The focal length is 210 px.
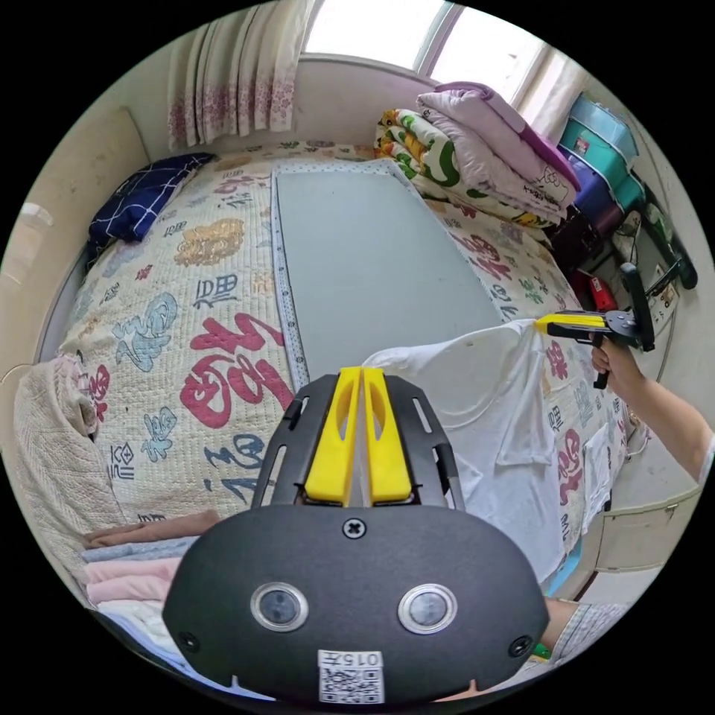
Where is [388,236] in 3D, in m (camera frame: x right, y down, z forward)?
(0.072, -0.312, 0.452)

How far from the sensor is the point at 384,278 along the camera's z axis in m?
0.40

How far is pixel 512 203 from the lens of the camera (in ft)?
1.91

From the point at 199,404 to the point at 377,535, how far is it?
12.92 inches

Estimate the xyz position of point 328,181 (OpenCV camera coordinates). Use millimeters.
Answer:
(-101, -595, 518)

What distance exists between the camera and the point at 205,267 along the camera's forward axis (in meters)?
0.34

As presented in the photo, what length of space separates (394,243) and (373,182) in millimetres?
370

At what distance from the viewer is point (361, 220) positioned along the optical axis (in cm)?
45.8

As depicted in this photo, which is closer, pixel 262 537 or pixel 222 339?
pixel 262 537

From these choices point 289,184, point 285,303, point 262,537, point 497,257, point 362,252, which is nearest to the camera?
point 262,537

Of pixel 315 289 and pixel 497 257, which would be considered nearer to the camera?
pixel 315 289

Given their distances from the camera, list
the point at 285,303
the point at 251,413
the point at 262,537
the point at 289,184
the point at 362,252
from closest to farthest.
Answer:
1. the point at 262,537
2. the point at 251,413
3. the point at 285,303
4. the point at 362,252
5. the point at 289,184

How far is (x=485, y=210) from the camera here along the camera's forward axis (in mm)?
654

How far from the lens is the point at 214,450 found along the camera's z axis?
0.798 feet

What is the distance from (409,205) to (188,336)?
69.8 centimetres

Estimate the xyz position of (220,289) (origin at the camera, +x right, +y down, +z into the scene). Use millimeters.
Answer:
(-261, -142, 328)

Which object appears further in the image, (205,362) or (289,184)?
(289,184)

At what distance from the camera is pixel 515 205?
1.937 feet

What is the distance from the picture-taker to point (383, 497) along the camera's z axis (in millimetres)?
60

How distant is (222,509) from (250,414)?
0.16 metres

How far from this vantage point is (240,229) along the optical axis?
39.5 cm

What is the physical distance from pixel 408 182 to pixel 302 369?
0.80 metres

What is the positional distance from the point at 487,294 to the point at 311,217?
1.580 ft
